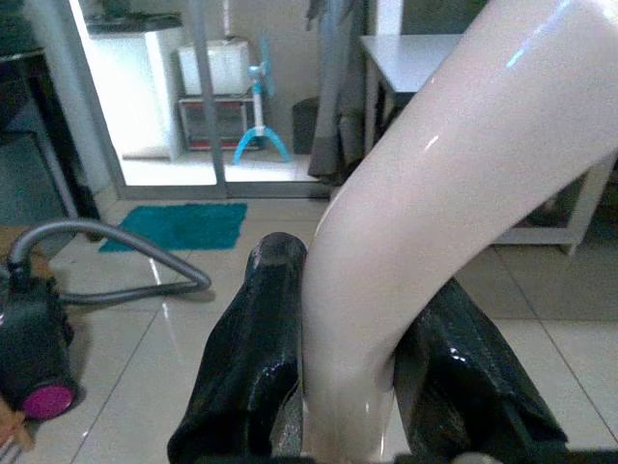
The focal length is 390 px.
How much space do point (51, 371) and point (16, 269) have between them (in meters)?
0.236

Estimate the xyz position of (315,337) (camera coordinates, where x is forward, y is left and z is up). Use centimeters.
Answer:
(7.0, -0.1, -2.0)

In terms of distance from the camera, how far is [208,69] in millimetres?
1423

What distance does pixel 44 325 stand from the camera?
2.755 ft

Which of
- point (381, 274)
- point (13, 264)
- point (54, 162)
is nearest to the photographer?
point (381, 274)

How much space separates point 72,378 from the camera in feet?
2.951

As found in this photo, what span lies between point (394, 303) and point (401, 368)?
0.62 inches

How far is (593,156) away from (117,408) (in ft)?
3.414

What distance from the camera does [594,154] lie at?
8.7cm

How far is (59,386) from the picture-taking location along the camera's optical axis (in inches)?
34.10

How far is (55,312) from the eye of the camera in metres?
0.865

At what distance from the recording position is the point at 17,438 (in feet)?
2.688

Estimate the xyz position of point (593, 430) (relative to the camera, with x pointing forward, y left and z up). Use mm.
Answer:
(826, -600, -428)

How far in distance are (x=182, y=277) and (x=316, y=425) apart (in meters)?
1.249

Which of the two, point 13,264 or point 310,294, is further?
point 13,264

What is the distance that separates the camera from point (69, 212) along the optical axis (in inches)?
55.53

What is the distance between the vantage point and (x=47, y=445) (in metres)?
0.835

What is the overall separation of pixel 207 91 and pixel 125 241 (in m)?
0.788

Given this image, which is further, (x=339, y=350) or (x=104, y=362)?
(x=104, y=362)

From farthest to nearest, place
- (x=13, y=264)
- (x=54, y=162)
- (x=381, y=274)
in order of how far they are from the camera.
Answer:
(x=54, y=162), (x=13, y=264), (x=381, y=274)

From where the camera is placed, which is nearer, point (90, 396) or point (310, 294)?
point (310, 294)

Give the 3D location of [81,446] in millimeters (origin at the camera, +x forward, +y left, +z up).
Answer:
(831, 486, -465)

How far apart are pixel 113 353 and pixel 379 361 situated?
1.114 meters
